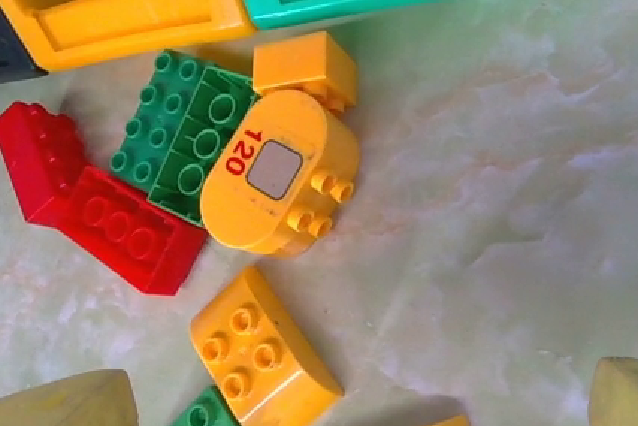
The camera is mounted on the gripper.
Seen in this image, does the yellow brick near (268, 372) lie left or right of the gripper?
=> left
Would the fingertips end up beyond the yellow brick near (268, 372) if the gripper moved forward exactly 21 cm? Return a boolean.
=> true
